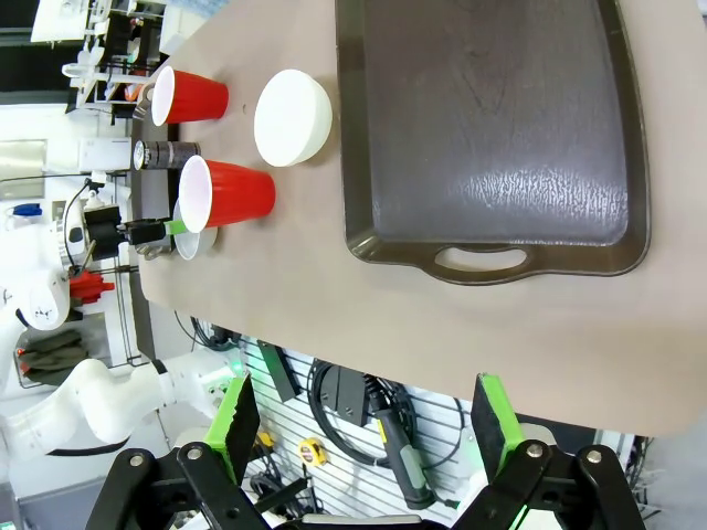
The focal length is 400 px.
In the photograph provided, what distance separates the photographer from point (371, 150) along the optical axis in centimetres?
40.5

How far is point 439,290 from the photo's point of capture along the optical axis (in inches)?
14.84

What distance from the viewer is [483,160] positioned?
0.323 m

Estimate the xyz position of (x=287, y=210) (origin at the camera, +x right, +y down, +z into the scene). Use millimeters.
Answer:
(-93, -83, 516)

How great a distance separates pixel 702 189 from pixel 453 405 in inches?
17.39

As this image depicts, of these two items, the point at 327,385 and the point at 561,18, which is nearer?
the point at 561,18

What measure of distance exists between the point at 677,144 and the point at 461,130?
187 mm

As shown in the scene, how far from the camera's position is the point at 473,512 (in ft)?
0.235

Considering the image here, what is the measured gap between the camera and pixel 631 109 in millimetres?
223

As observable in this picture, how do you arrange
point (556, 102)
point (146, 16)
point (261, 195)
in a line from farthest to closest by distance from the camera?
point (146, 16)
point (261, 195)
point (556, 102)

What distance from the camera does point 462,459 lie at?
54.9cm

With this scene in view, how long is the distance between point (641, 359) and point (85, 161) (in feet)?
14.210

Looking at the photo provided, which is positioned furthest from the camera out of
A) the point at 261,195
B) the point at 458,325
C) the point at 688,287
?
the point at 261,195

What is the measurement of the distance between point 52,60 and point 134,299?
2761mm

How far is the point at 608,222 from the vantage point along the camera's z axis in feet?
0.853

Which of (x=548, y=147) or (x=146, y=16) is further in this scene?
(x=146, y=16)

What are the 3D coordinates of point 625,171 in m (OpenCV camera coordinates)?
(0.197, -0.075, 0.244)

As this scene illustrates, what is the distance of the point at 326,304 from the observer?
1.602 ft

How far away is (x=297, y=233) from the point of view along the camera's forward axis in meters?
0.508

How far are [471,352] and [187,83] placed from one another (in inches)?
21.13

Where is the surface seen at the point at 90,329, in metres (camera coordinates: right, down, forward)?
(-2.876, 0.598, 3.595)

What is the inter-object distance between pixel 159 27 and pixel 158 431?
173.94 inches

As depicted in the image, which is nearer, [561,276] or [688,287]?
[688,287]
